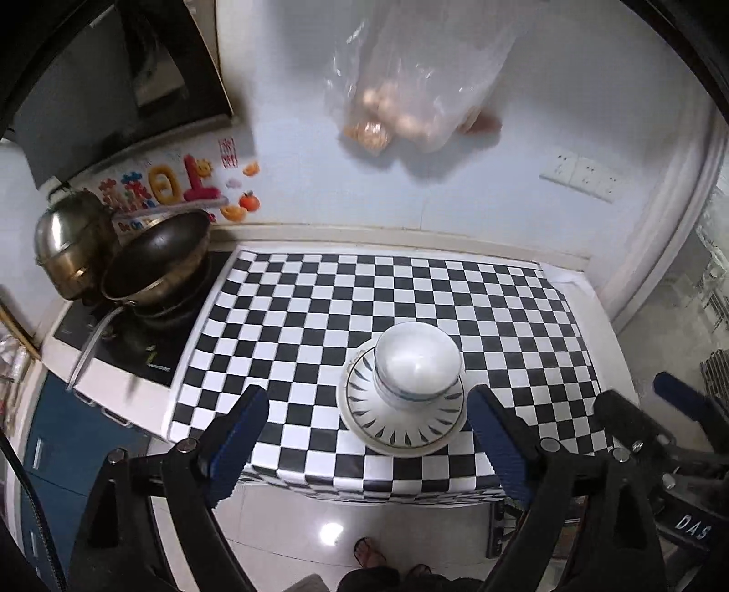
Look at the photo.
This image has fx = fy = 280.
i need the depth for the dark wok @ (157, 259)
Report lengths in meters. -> approximately 0.562 m
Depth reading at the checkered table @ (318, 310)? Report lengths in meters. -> approximately 0.560 m
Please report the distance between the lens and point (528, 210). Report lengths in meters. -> approximately 0.576 m
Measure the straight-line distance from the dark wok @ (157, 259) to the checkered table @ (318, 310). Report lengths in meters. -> approximately 0.458 m
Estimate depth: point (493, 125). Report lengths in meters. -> approximately 0.426 m
